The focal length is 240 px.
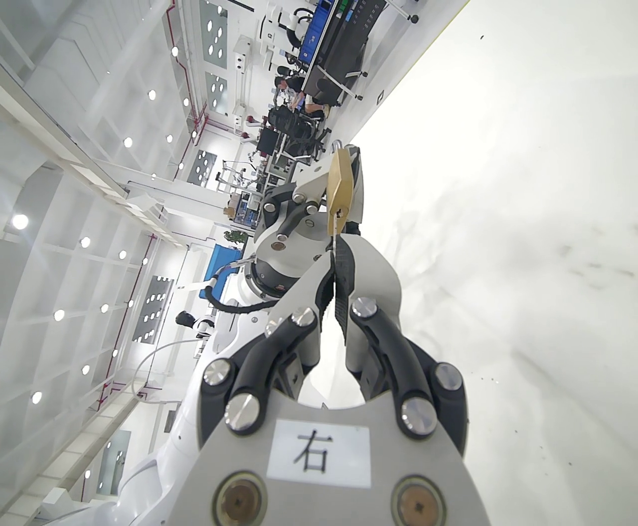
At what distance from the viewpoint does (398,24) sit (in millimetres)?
2347

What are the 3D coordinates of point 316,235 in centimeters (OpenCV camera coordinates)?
(-0.3, -1.1, 20.1)

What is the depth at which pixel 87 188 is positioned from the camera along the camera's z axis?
3.470m

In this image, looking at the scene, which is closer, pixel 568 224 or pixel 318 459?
pixel 318 459

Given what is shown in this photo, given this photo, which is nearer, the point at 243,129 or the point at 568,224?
the point at 568,224

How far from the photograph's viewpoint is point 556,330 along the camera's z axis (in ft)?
0.477

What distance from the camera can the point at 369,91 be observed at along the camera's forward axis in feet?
8.691

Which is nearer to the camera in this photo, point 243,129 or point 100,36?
point 100,36

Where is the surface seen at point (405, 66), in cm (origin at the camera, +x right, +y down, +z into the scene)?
(71.0, -153.8, 196.9)

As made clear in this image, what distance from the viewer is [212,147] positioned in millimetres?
5624

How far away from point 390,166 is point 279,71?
4247 mm

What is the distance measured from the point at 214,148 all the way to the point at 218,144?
13.9cm

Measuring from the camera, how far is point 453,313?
22.4 centimetres

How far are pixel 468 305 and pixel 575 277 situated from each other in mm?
81

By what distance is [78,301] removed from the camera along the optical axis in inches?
149.56

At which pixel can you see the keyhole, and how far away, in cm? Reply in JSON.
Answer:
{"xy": [339, 213], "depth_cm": 14.8}

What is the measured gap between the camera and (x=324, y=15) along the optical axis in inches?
88.00

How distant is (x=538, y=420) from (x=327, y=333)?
0.362 meters
